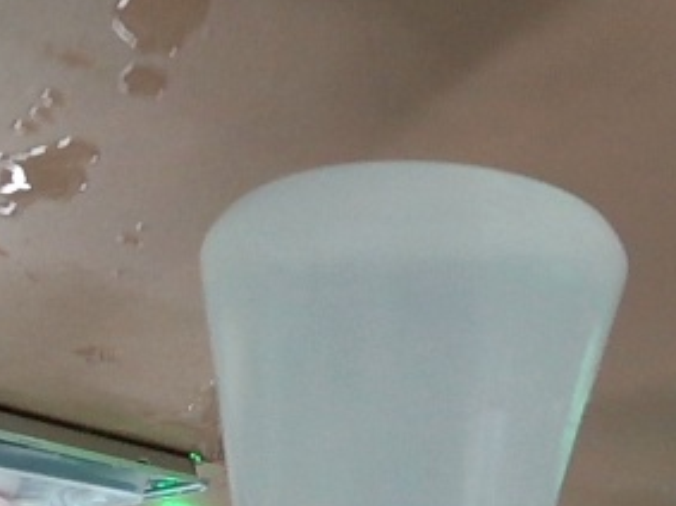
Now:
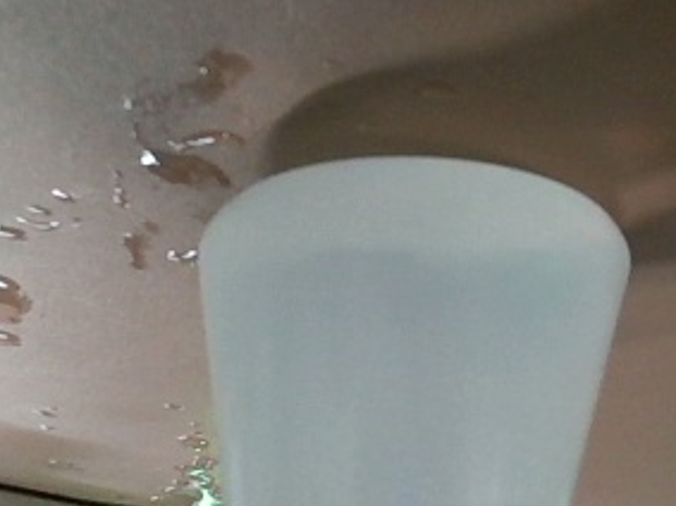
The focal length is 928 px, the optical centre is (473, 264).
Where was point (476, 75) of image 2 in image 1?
out of view
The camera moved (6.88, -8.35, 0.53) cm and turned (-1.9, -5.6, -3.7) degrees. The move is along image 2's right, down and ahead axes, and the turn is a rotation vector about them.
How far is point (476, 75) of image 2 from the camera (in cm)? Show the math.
Match in image 1: out of view, so can't triangulate
Depth ≈ 12.3 cm
